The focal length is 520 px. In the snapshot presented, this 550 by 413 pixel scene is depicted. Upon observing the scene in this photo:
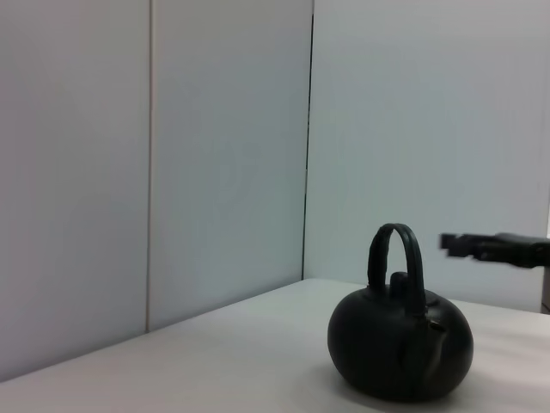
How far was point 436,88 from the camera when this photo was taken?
85.5 cm

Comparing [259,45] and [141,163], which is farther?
[259,45]

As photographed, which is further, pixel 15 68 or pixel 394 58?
pixel 394 58

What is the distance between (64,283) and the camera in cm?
54.8

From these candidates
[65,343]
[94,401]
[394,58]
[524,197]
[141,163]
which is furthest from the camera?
[394,58]

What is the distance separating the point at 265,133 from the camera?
84.4 cm

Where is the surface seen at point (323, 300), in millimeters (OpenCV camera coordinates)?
(85, 145, 823)

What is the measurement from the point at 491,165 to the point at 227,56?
1.440ft

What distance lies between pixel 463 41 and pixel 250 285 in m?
0.512

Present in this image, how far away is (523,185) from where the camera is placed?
0.803 m

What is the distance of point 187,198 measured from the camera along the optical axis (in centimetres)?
69.7

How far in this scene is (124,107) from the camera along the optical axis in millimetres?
595

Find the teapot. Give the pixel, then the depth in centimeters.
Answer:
[400,348], 44.5 centimeters

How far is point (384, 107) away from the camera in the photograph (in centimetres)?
89.9

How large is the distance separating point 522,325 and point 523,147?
26.8 centimetres

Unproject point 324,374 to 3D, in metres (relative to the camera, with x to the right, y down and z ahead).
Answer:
(0.055, 0.167, 0.529)

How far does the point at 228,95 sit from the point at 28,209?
0.343m

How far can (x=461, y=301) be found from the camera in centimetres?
84.4

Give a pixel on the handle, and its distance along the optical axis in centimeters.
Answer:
[415, 268], 46.4 centimeters
